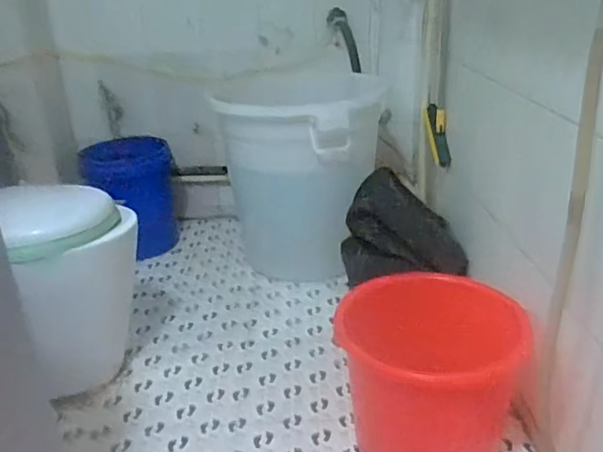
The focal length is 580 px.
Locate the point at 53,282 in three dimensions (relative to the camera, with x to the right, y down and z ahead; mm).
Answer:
(-506, 115, 1191)

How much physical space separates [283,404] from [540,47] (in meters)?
1.081

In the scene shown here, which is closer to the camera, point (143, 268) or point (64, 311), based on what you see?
point (64, 311)

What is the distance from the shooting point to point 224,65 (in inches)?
80.23

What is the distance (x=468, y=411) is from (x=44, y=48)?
1.635 metres

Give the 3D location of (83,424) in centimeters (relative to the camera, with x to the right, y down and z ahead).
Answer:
(-46.5, 42.1, 124.1)

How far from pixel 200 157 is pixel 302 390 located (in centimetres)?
108.8

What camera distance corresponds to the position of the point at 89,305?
1.283m

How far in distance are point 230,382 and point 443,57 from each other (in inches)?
41.22

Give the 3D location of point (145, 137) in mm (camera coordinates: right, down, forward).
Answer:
(-551, -312, 2055)

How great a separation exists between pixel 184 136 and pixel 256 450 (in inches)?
49.81

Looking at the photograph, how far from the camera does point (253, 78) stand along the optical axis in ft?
6.282

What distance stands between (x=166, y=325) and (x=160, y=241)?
529 mm

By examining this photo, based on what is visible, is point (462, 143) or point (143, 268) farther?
point (143, 268)

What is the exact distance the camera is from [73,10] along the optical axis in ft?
6.144

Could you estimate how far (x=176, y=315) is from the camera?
5.305ft

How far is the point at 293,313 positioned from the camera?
1.595 m

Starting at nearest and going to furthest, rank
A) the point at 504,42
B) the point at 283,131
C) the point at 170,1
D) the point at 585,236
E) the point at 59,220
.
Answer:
1. the point at 585,236
2. the point at 59,220
3. the point at 504,42
4. the point at 283,131
5. the point at 170,1

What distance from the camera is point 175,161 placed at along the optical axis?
211.9 cm

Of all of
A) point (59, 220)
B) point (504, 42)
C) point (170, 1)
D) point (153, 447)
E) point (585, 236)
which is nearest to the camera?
point (585, 236)

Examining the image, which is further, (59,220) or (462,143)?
(462,143)

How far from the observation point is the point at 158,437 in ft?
3.962

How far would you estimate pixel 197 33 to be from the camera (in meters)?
2.033
